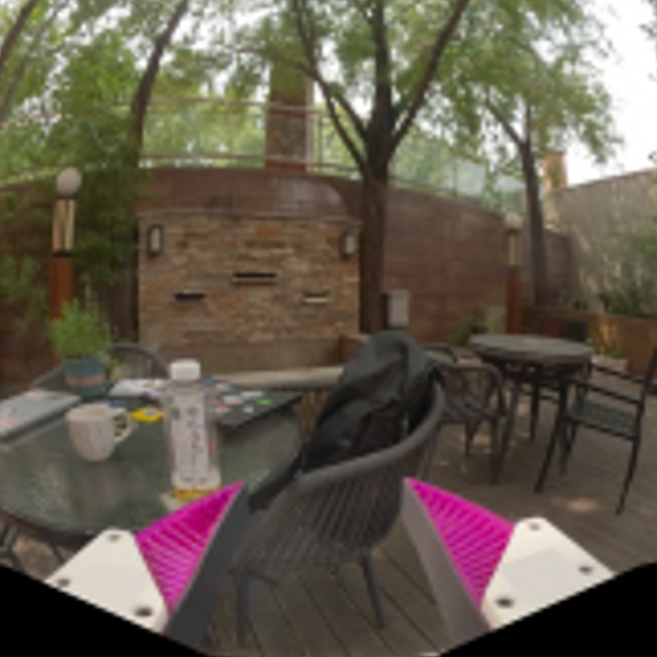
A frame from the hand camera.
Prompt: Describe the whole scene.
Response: This is an outdoor patio with tables and dark chairs on a plank floor, surrounded by trees and a curved wall. The nearer table holds several items, including a mug, a clear bottle and a potted plant, and something black is draped or resting on the chair beside it. Two bright pink gripper fingers reach in from the bottom of the view.

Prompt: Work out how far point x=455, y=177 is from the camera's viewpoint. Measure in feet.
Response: Roughly 14.8 feet.

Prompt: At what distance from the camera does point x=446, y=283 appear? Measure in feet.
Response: Roughly 15.6 feet.

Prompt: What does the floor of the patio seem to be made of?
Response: It seems to be made of wooden planks.

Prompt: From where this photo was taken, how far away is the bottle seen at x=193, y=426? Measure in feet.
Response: Roughly 1.5 feet.

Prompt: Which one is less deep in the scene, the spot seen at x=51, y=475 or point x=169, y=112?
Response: The spot seen at x=51, y=475.

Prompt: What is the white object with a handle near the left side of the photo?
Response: A white mug

